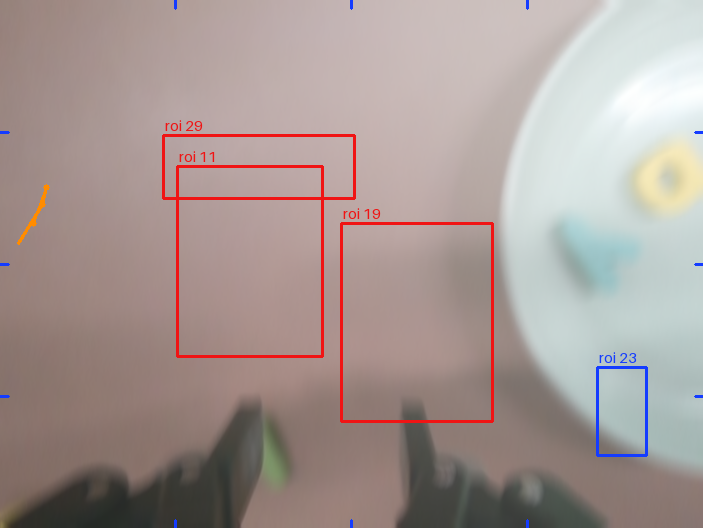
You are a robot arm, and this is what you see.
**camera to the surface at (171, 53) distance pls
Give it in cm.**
19.5cm

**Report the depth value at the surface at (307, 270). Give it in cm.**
20.5cm

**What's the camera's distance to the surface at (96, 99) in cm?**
19.8cm

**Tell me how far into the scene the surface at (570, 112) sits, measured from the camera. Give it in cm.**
18.3cm

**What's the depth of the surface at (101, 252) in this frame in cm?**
20.7cm

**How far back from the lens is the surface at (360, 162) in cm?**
19.8cm

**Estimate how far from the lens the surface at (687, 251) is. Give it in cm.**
19.5cm

